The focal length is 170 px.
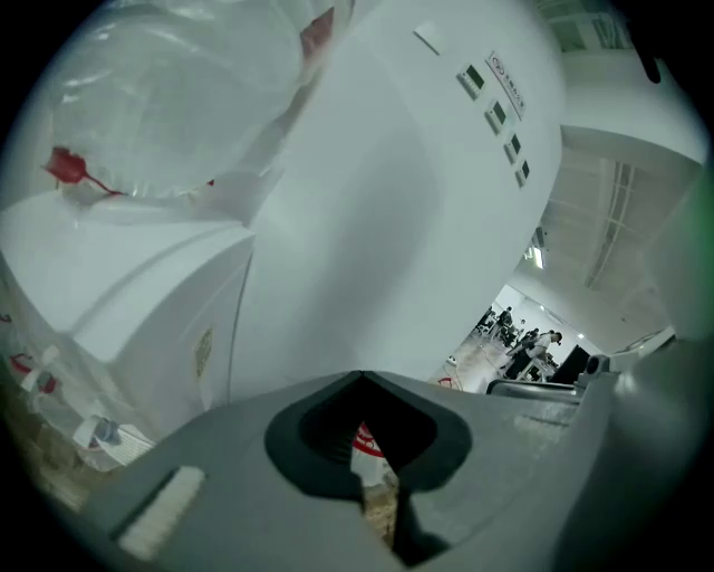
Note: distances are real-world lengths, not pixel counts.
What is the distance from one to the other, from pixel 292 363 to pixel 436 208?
1.878ft

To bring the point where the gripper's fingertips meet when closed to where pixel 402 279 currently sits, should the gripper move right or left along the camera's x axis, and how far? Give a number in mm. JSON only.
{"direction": "right", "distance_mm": 106}

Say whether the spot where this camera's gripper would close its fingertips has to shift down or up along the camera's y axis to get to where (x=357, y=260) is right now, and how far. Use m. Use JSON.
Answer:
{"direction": "up", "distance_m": 0.111}

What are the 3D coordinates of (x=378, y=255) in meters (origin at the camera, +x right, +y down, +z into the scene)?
(0.045, -0.072, 0.376)

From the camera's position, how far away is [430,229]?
0.389 metres

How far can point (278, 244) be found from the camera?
291 millimetres

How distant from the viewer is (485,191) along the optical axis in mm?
388

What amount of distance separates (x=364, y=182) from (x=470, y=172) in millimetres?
305

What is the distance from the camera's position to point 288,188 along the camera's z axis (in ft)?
0.827

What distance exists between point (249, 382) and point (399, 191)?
671 mm

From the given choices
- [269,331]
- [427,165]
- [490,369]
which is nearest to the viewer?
[427,165]

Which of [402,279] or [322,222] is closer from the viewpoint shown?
[322,222]

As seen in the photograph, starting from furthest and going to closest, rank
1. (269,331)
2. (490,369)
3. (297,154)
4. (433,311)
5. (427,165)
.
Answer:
(490,369), (433,311), (269,331), (427,165), (297,154)

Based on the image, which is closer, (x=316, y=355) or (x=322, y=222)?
(x=322, y=222)

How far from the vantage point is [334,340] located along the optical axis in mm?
458

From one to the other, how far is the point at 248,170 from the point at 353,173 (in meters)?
0.177

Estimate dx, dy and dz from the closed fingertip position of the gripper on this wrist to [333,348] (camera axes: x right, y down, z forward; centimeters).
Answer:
(-8.4, 12.4, 36.2)

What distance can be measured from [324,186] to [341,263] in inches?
6.16

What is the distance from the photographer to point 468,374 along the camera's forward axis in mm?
2685

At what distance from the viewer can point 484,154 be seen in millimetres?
328

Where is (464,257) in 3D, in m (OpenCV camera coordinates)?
(0.335, -0.094, 0.479)

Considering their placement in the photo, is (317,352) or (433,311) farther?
(433,311)

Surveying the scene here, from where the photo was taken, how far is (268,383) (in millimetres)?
462

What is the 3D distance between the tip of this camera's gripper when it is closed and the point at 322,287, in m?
0.277

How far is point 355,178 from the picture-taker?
0.920ft

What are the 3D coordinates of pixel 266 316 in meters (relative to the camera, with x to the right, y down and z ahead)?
(-0.211, 0.067, 0.352)

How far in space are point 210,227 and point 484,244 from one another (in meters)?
0.693
